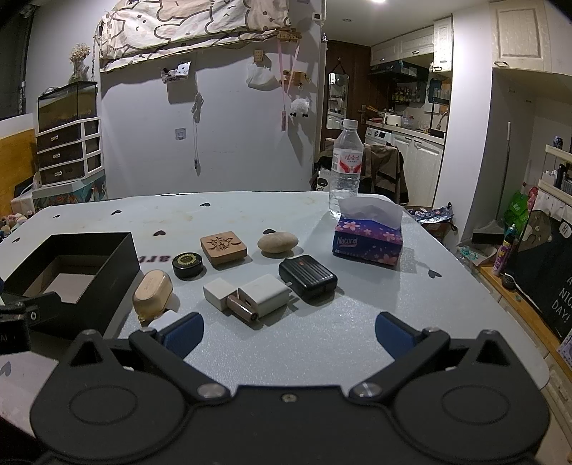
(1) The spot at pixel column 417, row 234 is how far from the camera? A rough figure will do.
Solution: approx. 55 centimeters
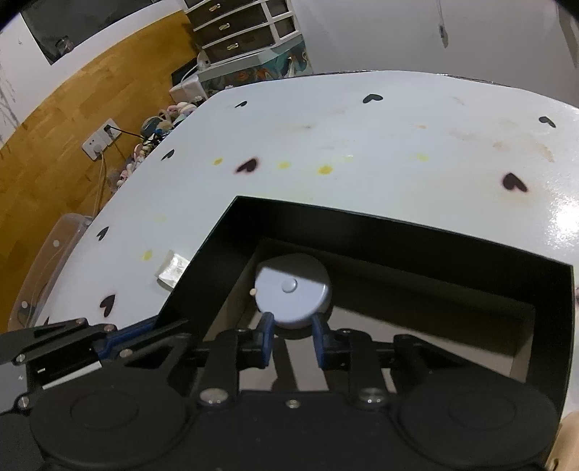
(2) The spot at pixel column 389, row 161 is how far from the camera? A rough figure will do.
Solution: approx. 24 centimeters
